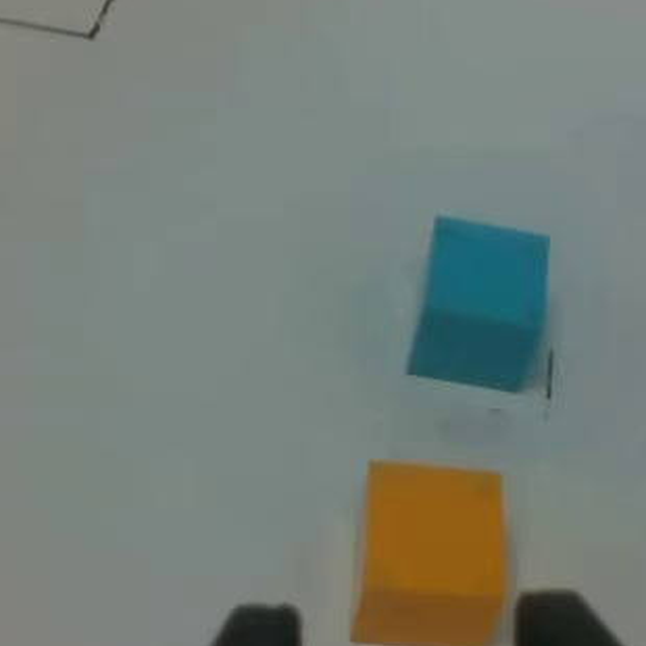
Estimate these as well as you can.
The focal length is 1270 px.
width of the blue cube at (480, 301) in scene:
4.1 centimeters
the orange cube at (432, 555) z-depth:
35.0 centimeters
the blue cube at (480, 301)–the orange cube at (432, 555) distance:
9.7 centimeters
